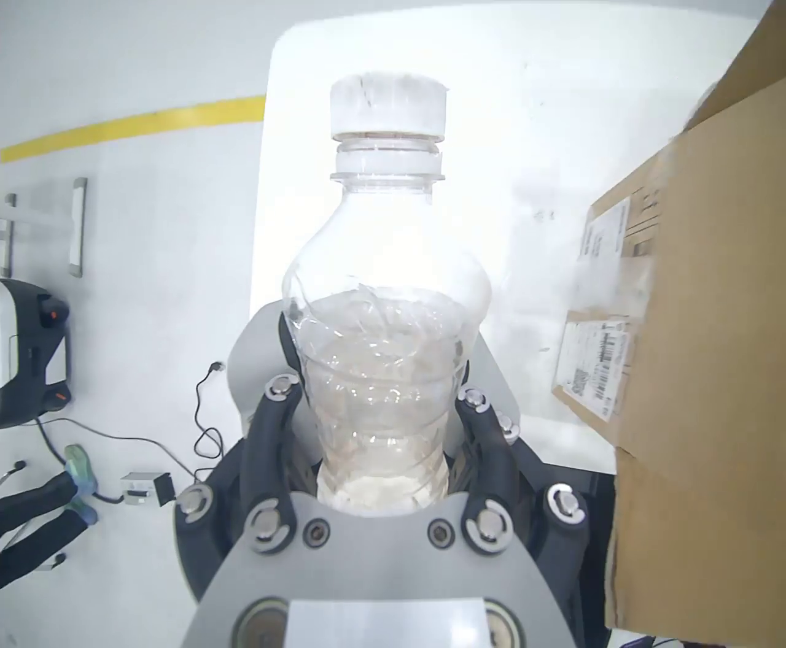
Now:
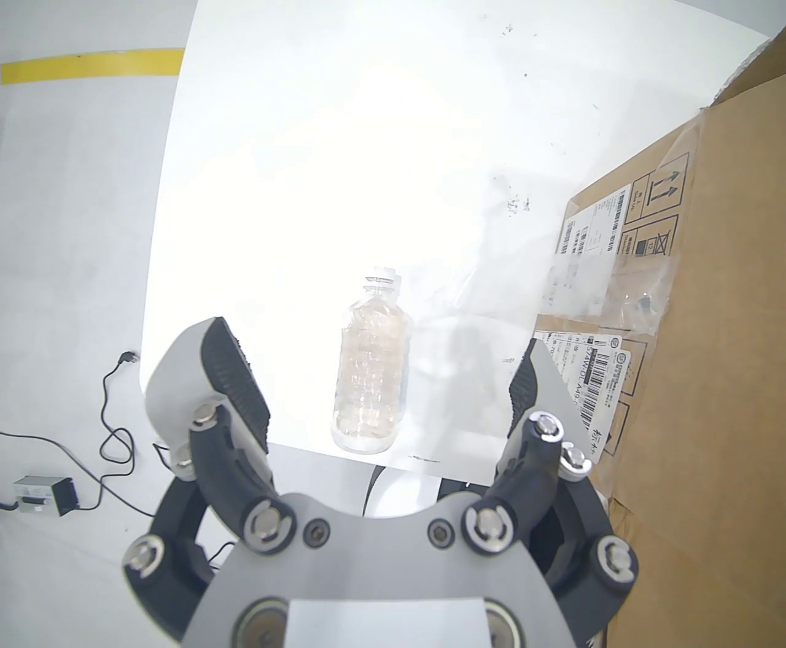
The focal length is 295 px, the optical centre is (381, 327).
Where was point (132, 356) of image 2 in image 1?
[220, 365]
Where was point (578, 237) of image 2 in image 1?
[596, 240]
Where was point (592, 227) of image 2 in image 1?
[605, 231]
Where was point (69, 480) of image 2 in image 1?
[167, 474]
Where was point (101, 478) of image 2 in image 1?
[194, 472]
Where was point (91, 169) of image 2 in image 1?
[176, 211]
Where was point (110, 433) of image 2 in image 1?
[203, 432]
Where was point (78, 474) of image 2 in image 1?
[176, 469]
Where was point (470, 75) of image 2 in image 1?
[493, 111]
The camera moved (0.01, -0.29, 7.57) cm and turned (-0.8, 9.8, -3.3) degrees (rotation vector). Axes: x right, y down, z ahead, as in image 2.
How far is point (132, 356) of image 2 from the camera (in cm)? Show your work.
Match in image 1: (220, 365)
Lens distortion: too large to triangulate
Estimated depth ≈ 98.0 cm
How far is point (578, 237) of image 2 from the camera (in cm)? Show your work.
Match in image 1: (596, 240)
Lens distortion: too large to triangulate
Estimated depth ≈ 26.0 cm
